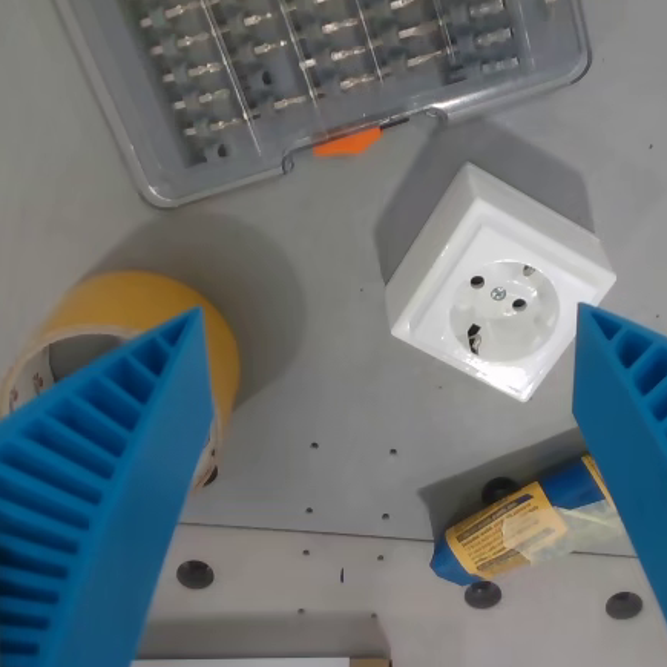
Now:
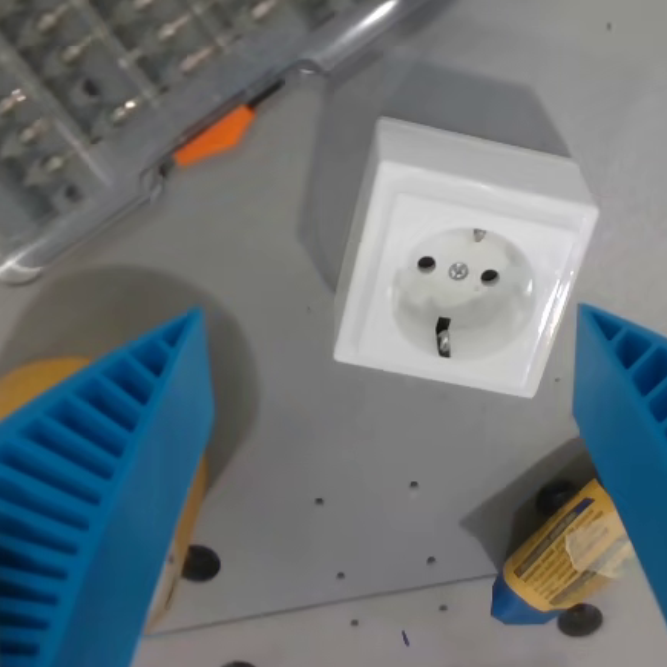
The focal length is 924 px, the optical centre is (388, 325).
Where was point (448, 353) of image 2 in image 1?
[477, 351]
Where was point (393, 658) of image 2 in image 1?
[327, 590]
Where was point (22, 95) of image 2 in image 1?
[213, 68]
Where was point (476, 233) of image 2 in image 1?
[525, 269]
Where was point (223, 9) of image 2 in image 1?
[382, 52]
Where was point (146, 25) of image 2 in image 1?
[324, 46]
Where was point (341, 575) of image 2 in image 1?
[310, 510]
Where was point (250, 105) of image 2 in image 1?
[382, 127]
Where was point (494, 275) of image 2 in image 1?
[523, 304]
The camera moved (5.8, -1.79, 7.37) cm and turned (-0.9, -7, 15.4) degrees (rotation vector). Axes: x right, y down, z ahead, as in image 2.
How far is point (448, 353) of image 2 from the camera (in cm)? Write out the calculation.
In image 1: (477, 351)
Lens distortion: small
Corrected for the turn = (477, 351) rotated by (0.9, 7, -15.4) degrees = (593, 297)
Parallax in x = 593 - 448 = 145 px
Pixels from centre = 593 - 388 = 205 px
Depth = (focal length · move right - pixels from centre · move ahead) / parallax = (924 · 5.8 - 205 · 7.37) / 145 = (5359.2 - 1510.85) / 145 = 3848.35 / 145 = 26.5 cm
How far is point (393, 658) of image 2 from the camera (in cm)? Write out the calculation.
In image 1: (327, 590)
Lens distortion: small
Corrected for the turn = (327, 590) rotated by (0.9, 7, -15.4) degrees = (509, 567)
Parallax in x = 509 - 393 = 116 px
Pixels from centre = 509 - 388 = 121 px
Depth = (focal length · move right - pixels from centre · move ahead) / parallax = (924 · 5.8 - 121 · 7.37) / 116 = (5359.2 - 891.77) / 116 = 4467.43 / 116 = 38.5 cm
